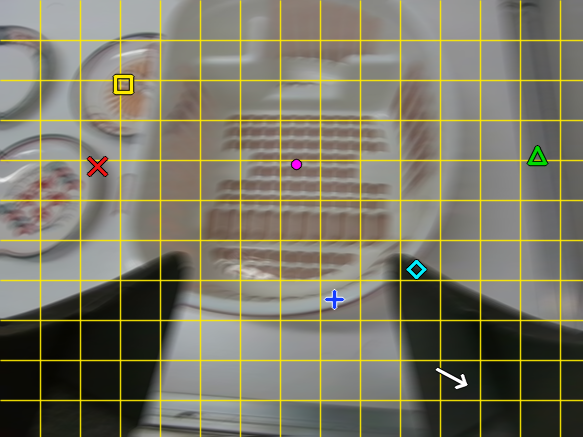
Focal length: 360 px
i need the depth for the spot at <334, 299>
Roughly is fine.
approximately 32cm
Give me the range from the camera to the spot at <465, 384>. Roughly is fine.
approximately 8cm
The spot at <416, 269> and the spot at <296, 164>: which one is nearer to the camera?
the spot at <416, 269>
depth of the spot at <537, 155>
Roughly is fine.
approximately 53cm
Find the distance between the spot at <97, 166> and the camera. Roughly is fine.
approximately 56cm
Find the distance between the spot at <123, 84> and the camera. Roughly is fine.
approximately 60cm
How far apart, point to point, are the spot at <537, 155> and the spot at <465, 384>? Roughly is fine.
approximately 56cm
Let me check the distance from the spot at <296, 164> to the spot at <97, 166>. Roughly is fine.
approximately 32cm
